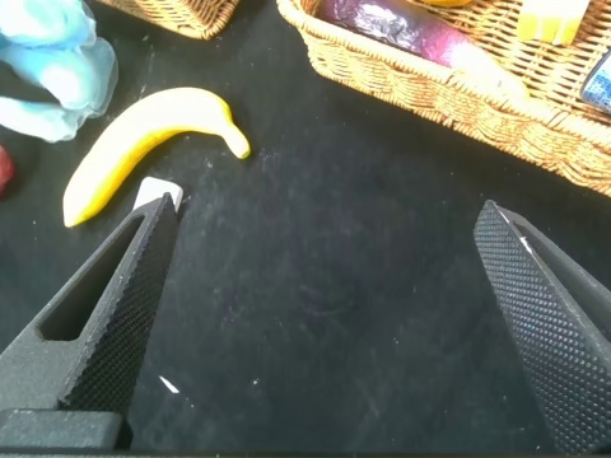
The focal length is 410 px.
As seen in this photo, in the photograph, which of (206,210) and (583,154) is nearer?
(583,154)

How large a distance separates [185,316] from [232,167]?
12.6 centimetres

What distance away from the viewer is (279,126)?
0.330 meters

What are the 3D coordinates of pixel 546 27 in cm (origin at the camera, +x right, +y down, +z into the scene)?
(14.6, -12.2, 25.3)

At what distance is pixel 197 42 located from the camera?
377mm

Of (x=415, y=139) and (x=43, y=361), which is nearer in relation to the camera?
(x=43, y=361)

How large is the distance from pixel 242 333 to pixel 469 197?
7.30 inches

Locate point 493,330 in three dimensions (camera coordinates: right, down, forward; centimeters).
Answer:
(11.3, 6.1, 25.1)

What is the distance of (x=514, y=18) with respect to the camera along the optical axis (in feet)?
0.911

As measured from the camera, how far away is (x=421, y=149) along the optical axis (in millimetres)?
288

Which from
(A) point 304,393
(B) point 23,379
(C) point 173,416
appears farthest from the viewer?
(C) point 173,416

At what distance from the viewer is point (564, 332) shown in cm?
8.2

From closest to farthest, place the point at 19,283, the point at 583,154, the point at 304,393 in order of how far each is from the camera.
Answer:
1. the point at 583,154
2. the point at 304,393
3. the point at 19,283

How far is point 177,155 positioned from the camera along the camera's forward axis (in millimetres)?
360

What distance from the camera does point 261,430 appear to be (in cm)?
28.8

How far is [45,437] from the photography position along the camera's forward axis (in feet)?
0.197

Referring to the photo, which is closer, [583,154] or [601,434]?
[601,434]

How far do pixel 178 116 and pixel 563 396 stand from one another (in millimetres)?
322

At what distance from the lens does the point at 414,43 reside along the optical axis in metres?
0.255

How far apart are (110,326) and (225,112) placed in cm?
27.4

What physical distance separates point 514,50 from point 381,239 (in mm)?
151

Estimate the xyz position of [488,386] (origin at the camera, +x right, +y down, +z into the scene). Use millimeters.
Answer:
(108, 93, 246)

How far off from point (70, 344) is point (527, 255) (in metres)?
0.099
